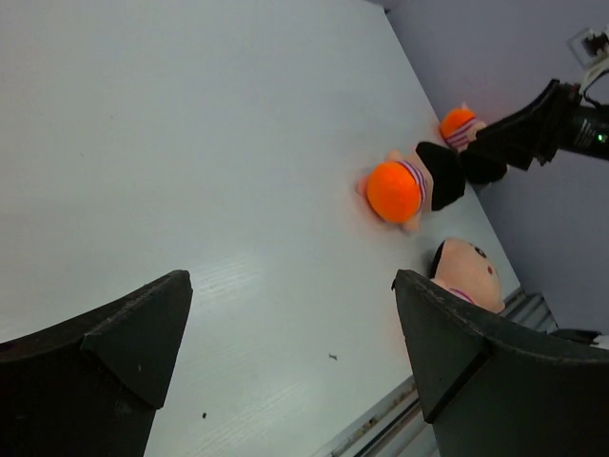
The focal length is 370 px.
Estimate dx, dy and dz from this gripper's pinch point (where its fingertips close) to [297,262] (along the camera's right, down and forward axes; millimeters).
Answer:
(-6, 17, 287)

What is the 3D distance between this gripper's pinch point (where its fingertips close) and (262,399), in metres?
0.248

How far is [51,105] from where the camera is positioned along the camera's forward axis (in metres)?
0.333

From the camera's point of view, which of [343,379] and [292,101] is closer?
[343,379]

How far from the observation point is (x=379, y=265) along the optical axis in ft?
1.704

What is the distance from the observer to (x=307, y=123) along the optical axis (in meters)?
0.541

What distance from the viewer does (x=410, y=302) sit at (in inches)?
4.98

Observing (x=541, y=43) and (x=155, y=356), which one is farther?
(x=541, y=43)

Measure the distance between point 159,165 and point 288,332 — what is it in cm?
21.8

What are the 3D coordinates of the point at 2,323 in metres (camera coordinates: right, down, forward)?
(-0.214, 0.063, 0.259)

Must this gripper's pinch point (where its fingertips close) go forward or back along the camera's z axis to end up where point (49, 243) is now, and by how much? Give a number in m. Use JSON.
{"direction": "forward", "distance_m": 0.144}

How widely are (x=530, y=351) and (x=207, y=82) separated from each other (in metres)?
0.470

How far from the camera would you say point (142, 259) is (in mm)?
332

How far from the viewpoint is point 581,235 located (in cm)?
71.5

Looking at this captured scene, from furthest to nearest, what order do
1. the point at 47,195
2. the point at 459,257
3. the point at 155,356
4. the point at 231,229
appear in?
1. the point at 459,257
2. the point at 231,229
3. the point at 47,195
4. the point at 155,356

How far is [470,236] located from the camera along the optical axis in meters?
0.711

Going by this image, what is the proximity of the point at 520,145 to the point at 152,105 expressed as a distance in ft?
1.439

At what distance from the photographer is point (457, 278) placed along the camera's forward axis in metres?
0.509

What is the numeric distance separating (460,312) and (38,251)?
1.030 ft

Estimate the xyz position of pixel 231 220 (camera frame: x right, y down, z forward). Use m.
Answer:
(-0.082, -0.015, 0.403)

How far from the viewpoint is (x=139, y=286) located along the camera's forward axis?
32.2 cm

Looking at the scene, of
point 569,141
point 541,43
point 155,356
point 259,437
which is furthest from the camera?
point 541,43

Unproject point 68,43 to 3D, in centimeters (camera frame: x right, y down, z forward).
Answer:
(-23.6, -18.8, 36.4)

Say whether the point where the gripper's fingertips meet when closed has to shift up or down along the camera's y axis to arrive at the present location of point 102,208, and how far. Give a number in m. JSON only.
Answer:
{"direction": "up", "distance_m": 0.039}

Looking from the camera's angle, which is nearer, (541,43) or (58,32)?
(58,32)

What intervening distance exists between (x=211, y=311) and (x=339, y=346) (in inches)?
6.20
